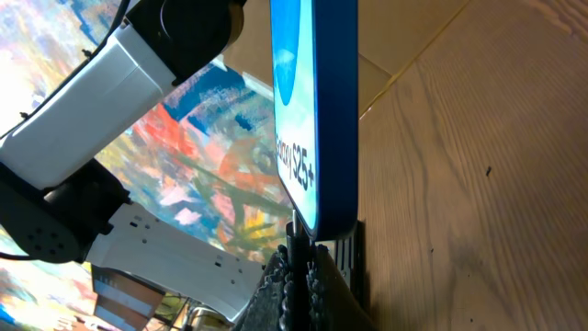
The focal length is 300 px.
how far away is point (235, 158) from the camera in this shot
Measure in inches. Approximately 40.9 inches.
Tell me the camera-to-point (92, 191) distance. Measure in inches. It's roughly 12.4 inches from the lens.
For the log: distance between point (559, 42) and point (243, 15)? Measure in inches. That's roughly 15.0 inches.
